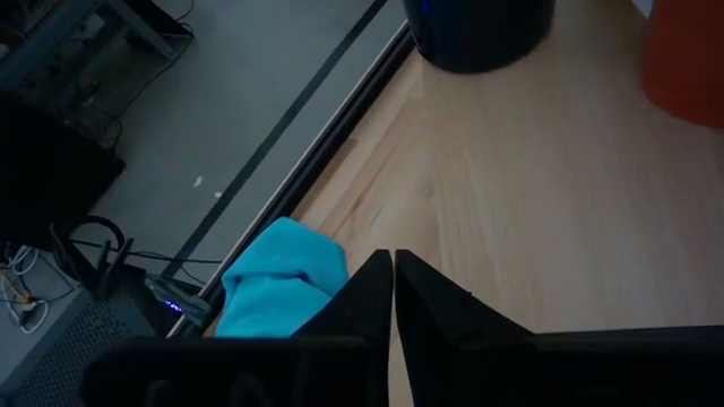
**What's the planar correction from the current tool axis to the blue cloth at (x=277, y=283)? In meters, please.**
Move 0.089 m to the left and 0.121 m down.

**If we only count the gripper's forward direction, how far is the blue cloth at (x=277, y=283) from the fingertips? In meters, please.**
Looks like 0.190 m.

